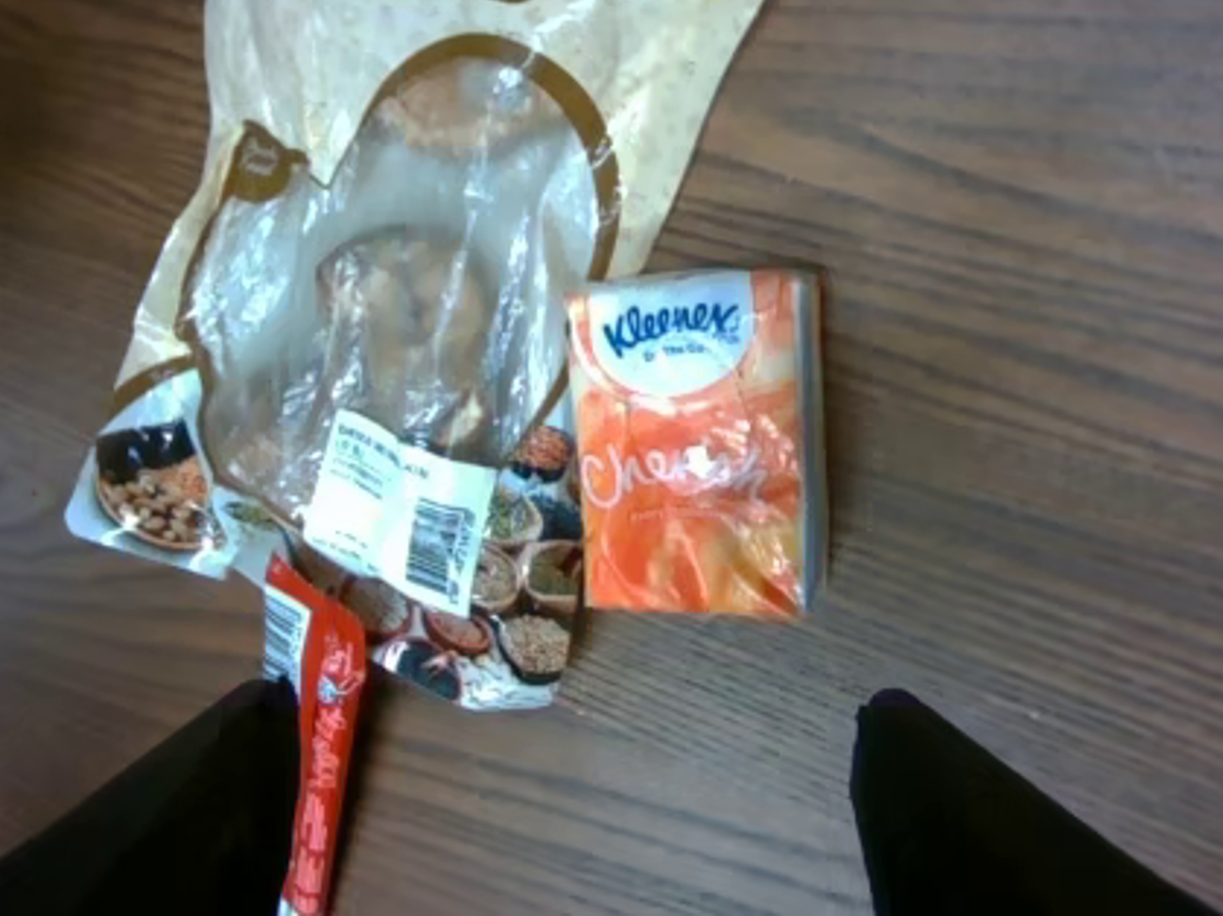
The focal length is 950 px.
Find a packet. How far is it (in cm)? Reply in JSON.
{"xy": [699, 415], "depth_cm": 20.0}
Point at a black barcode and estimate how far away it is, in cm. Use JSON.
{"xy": [439, 526], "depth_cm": 22.9}
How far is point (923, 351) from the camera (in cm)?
20.7
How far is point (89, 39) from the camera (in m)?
0.287
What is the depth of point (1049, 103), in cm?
19.1
